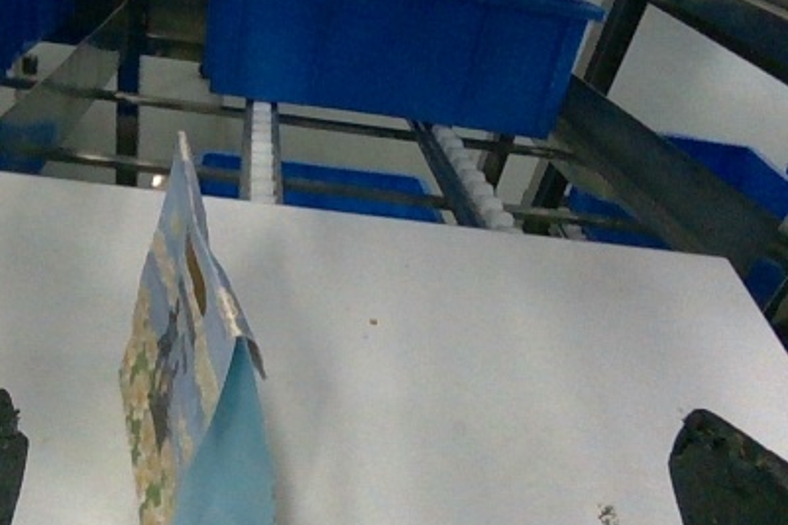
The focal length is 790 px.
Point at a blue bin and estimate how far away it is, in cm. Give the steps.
Position in the image: (313, 22)
Endpoints: (208, 9), (572, 61)
Span in the image = √((572 - 208)² + (61 - 9)²) = 368 px
Physical span ≈ 44.2 cm
Depth = focal length × physical span / span in the image = 790 × 44.2 / 368 = 94.9 cm
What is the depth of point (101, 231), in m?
0.525
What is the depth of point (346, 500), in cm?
38.5
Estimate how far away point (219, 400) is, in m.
0.275
